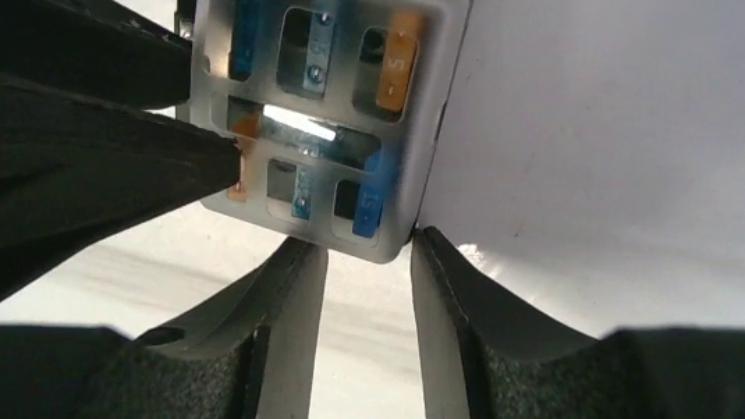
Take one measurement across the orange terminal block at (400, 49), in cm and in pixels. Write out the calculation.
Actual span: about 1.9 cm
Opposite edges: (387, 108), (409, 9)
Span in pixels = sqrt((409 - 387)^2 + (108 - 9)^2) = 101 px
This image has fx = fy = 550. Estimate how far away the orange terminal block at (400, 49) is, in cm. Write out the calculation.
Depth = focal length * actual span / span in pixels = 550 * 1.9 / 101 = 10.3 cm
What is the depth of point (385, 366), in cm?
18.0
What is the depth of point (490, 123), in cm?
13.7
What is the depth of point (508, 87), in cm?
13.2
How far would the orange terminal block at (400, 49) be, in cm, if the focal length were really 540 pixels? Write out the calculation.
Depth = focal length * actual span / span in pixels = 540 * 1.9 / 101 = 10.2 cm
